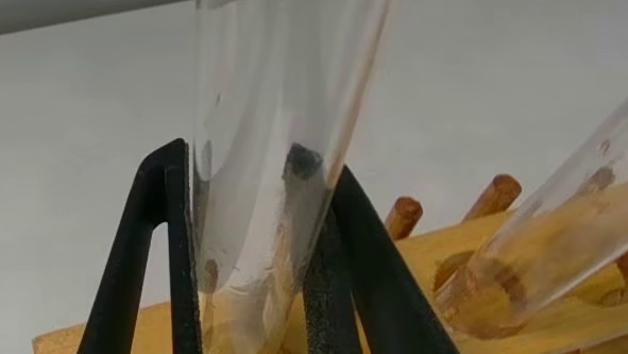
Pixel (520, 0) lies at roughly 15 in from the camera.
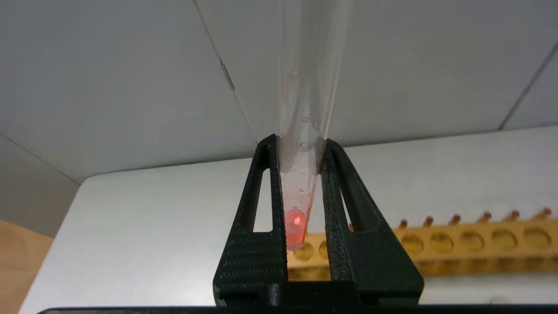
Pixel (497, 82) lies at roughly 16 in from the camera.
